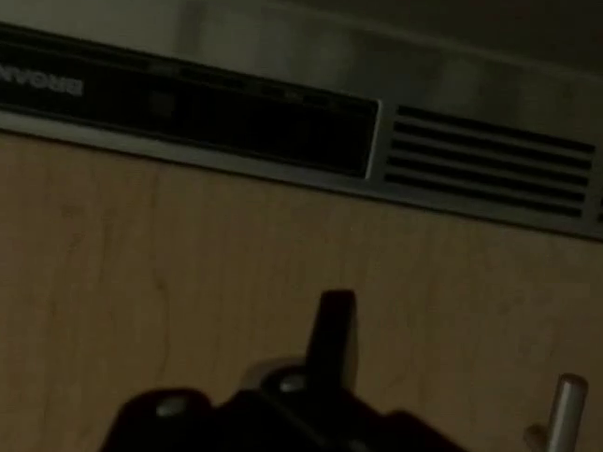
1. Estimate depth: pixel 47,288. Answer in inches. Round it. Digits only.
11
2. What is the true 3D distance from pixel 558,292 to the panel at 168,100 in inches? Round it. Digits only.
7
3. Less than 18 inches between the lens and pixel 423,92?
Yes
4. Could you estimate how far the panel at 168,100 is from the camera in inches? Round it. Digits only.
10
